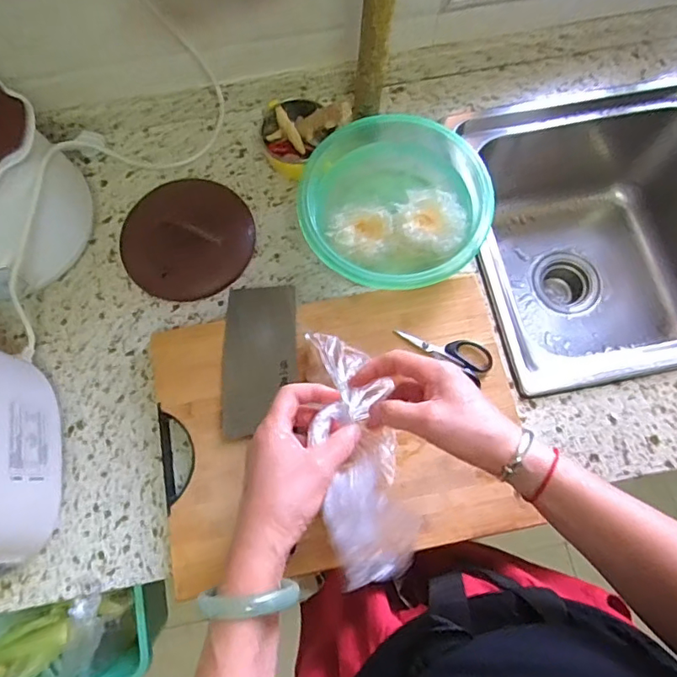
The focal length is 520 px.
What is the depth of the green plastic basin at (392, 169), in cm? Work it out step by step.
Edges: (296, 202), (495, 202)
True size ~ 24.7 cm
Apparent size = 495 - 296 = 199 px
Depth = focal length * true size / apparent size = 520 * 24.7 / 199 = 64.5 cm
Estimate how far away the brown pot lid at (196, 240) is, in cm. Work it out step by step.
Edges: (119, 240), (255, 240)
True size ~ 17.1 cm
Apparent size = 255 - 119 = 136 px
Depth = focal length * true size / apparent size = 520 * 17.1 / 136 = 65.4 cm
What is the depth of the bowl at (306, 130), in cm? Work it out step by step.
Edges: (262, 121), (350, 121)
True size ~ 11.4 cm
Apparent size = 350 - 262 = 88 px
Depth = focal length * true size / apparent size = 520 * 11.4 / 88 = 67.4 cm
